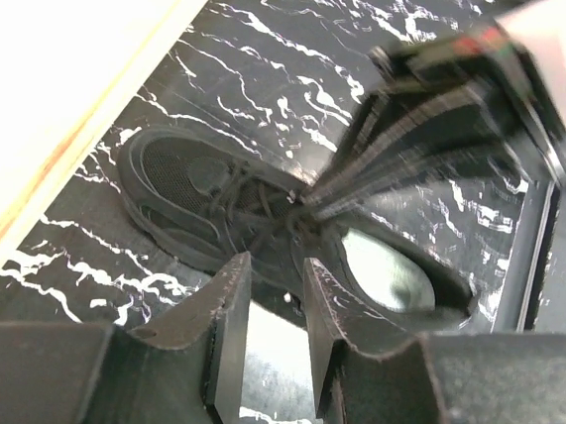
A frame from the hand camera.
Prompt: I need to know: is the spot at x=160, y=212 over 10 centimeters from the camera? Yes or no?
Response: yes

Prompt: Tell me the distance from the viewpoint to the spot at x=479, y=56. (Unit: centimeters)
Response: The camera is 15.1 centimeters from the spot at x=479, y=56.

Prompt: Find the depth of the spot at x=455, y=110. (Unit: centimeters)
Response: The depth is 16.1 centimeters.

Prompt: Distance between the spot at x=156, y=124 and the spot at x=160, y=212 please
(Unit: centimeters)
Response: The distance is about 11.2 centimeters.

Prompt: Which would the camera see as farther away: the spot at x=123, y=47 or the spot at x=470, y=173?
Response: Probably the spot at x=123, y=47.

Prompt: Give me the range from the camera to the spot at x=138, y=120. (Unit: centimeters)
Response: The camera is 34.7 centimeters from the spot at x=138, y=120.

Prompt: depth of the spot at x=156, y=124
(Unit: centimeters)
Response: The depth is 35.0 centimeters.

